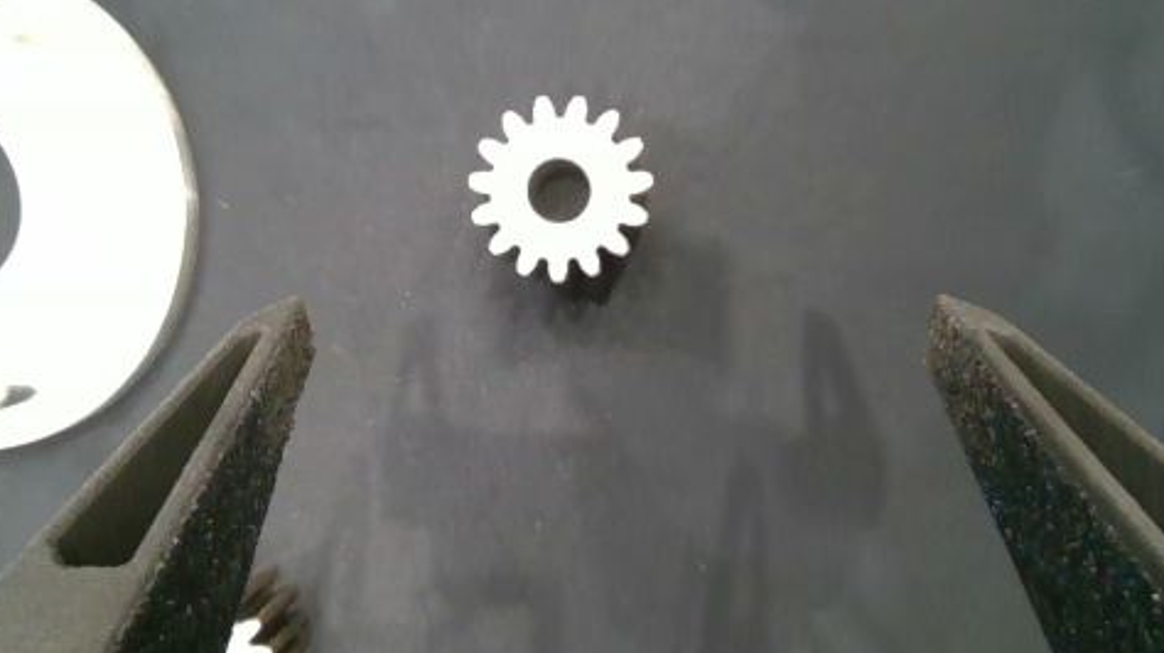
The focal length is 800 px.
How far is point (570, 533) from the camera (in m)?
0.219
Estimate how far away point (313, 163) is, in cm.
21.5
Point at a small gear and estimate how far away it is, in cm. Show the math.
Position in the image: (558, 138)
Opposite edges: (475, 190), (647, 190)
Size in pixels = 647 - 475 = 172 px
True size: about 4.0 cm
Depth = focal length * true size / size in pixels = 800 * 4.0 / 172 = 18.6 cm
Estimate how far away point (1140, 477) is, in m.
0.089
